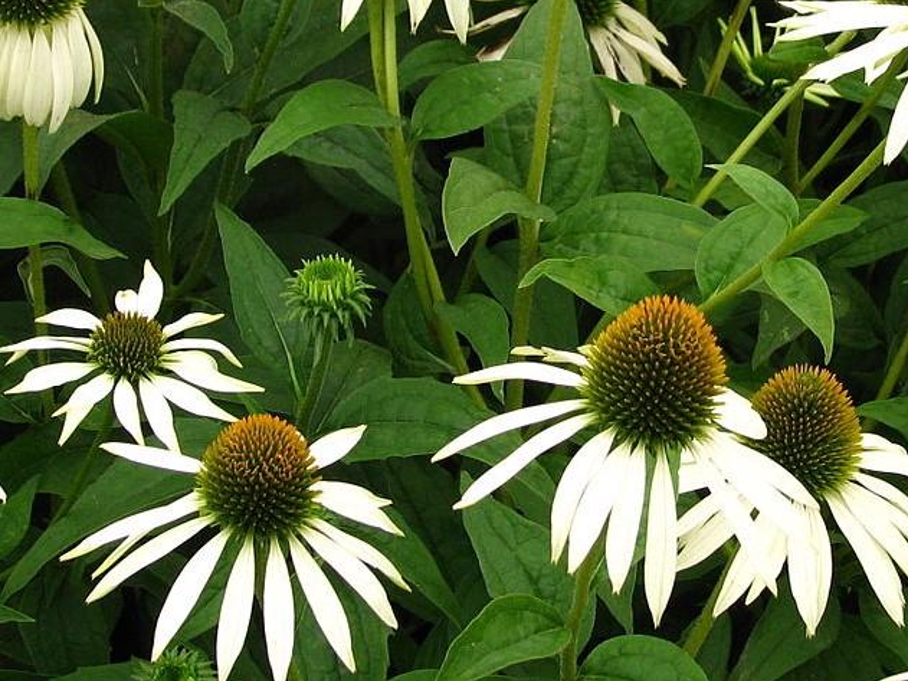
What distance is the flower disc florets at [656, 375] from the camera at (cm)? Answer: 62.8 cm
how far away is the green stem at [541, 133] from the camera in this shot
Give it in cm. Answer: 76.3 cm
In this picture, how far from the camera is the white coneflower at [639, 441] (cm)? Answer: 63.2 cm
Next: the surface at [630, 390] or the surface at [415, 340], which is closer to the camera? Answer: The surface at [630, 390]
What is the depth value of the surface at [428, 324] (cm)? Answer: 80.8 cm
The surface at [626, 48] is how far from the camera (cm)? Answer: 88.2 cm
